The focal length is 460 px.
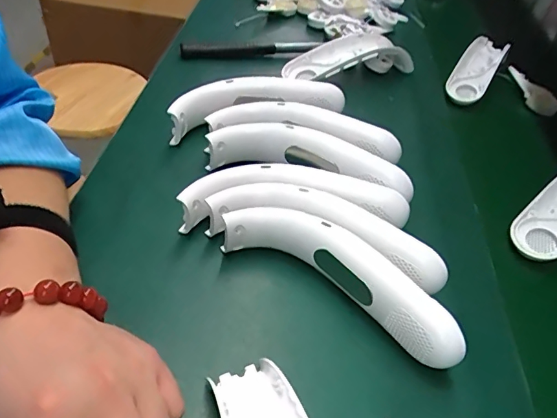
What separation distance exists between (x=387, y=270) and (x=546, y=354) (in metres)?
0.160

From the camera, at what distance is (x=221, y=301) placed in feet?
1.197

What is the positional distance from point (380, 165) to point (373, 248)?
0.107 m

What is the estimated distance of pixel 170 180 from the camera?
45.5 centimetres

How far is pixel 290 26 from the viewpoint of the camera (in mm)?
735

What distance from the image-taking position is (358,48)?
62.8 cm

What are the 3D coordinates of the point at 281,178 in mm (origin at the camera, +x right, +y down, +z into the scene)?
(2, -27, 403)

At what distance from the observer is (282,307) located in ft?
1.204

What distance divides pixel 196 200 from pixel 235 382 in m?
0.155

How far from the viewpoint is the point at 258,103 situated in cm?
47.9

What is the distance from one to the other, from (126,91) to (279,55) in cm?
61.9

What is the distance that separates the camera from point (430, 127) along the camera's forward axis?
2.084 feet

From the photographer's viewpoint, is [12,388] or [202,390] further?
[202,390]

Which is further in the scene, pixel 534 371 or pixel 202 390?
pixel 534 371

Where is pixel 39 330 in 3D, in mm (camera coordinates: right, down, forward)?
(-126, 64, 240)

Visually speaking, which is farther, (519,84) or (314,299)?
(519,84)

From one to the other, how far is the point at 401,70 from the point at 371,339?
43.9cm

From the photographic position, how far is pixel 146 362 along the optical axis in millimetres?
253

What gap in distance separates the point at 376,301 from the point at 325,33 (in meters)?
0.508

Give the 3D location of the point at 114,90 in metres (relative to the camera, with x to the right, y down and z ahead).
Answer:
(-0.407, -0.294, 1.131)

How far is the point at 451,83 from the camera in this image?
67.8 cm

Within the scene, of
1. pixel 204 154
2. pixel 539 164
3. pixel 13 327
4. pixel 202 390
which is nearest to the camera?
pixel 13 327

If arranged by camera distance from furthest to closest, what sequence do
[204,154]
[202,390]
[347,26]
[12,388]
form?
[347,26]
[204,154]
[202,390]
[12,388]
